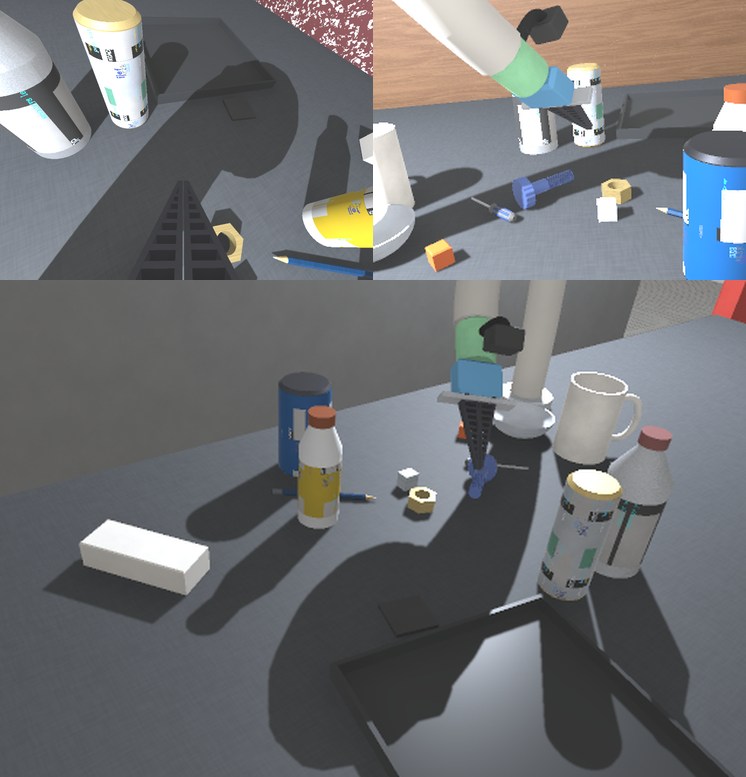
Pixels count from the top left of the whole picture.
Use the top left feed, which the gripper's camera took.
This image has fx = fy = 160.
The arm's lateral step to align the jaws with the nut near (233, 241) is 0.05 metres to the right.
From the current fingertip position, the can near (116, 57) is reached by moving 0.06 metres to the left, 0.10 metres up and 0.05 metres forward.
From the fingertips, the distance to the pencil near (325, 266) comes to 0.18 metres.
